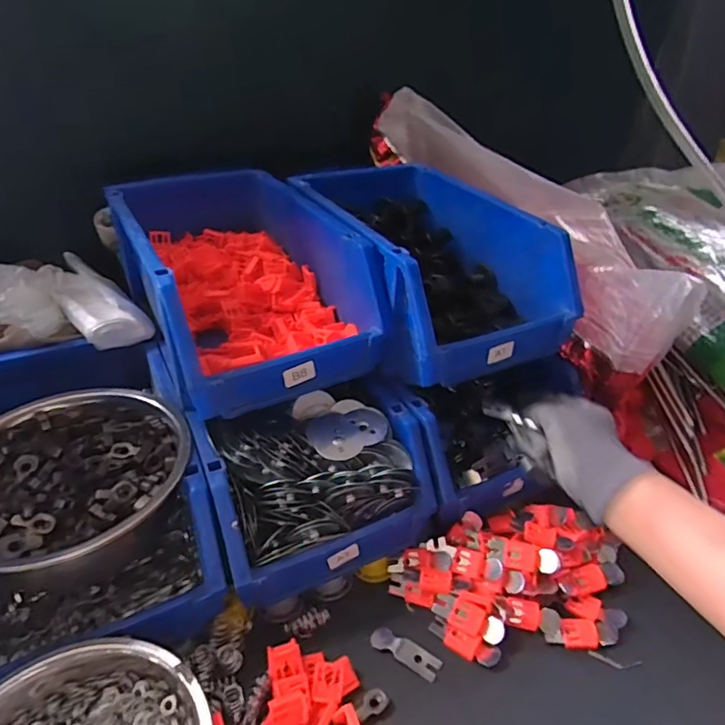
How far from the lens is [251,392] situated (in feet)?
1.559

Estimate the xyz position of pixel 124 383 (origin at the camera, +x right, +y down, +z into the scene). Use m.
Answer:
(-0.279, 0.025, 0.622)

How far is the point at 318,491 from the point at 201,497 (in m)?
0.107

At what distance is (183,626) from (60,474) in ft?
0.560

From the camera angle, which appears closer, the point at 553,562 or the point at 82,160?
the point at 553,562

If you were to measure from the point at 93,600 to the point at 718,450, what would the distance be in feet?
2.322

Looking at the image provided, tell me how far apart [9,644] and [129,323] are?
33.5 cm

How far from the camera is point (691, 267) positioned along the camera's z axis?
0.794 meters

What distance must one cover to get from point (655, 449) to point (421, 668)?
0.399 meters

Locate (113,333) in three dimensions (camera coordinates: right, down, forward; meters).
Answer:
(-0.286, -0.033, 0.609)

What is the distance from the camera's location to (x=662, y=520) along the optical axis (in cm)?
40.5

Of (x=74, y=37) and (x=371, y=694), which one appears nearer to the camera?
(x=371, y=694)

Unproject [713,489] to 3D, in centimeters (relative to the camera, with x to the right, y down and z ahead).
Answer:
(39.9, 14.4, 60.2)

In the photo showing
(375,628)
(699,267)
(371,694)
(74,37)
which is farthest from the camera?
(74,37)

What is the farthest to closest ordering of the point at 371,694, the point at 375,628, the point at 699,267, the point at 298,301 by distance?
the point at 699,267
the point at 298,301
the point at 375,628
the point at 371,694

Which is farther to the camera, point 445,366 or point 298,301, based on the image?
point 298,301

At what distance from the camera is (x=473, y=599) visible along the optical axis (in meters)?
0.487

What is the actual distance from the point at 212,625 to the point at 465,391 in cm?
38.6

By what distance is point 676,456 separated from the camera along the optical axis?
63.3 cm

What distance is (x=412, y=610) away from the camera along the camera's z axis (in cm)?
50.4

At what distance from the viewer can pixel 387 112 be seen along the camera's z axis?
94.2 centimetres

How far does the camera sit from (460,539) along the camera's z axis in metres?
0.543

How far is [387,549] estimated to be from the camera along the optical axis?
52.4 cm
